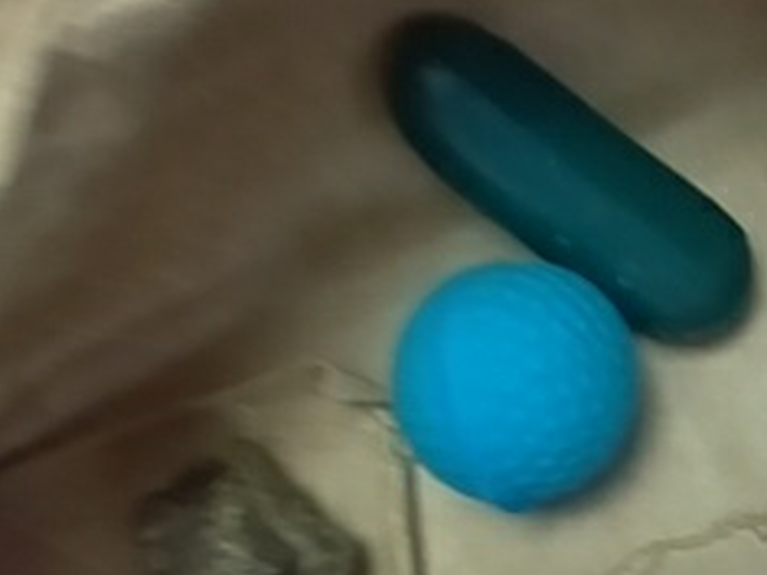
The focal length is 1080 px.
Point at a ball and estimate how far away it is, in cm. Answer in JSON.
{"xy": [517, 361], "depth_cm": 16.9}
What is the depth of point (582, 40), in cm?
19.4
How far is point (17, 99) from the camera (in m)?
0.121
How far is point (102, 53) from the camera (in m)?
0.127
